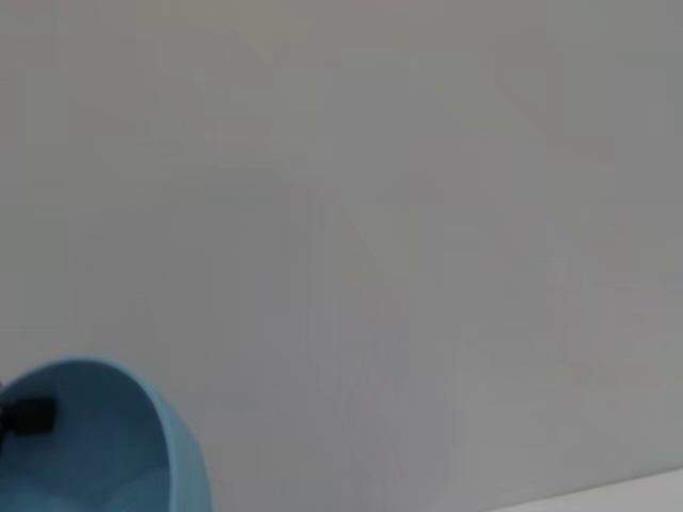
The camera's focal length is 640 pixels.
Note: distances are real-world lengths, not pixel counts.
**How far is the spot at (164, 154) to the spot at (557, 273)?**
29.5 cm

**How far away does the spot at (522, 138) sit from the point where this was shot?**
44.1 cm

**Estimate the distance between the camera and the spot at (557, 273).**
46.3 cm

